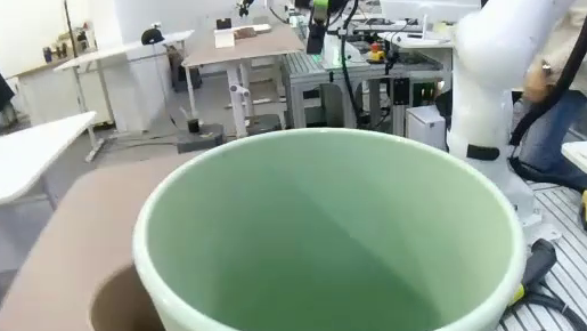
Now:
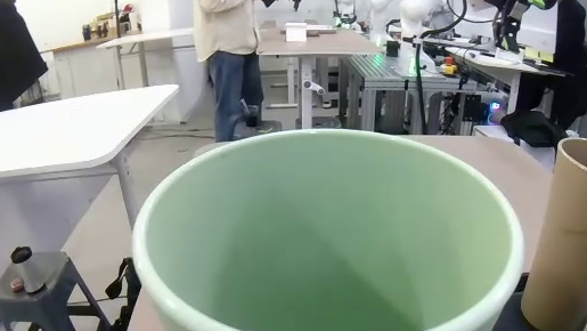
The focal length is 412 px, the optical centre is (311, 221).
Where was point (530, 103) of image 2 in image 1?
hidden
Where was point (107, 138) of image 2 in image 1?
[25, 174]
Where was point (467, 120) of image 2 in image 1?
[399, 104]
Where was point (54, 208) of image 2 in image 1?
[27, 227]
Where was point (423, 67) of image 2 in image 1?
[348, 58]
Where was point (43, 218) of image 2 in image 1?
[18, 238]
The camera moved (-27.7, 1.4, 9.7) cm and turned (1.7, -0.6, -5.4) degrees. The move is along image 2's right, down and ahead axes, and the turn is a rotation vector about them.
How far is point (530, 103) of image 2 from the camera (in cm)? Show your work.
Match in image 1: hidden, so can't triangulate
Depth ≈ 219.3 cm
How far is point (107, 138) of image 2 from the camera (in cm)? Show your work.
Match in image 1: (25, 174)
Lens distortion: too large to triangulate
Depth ≈ 78.9 cm
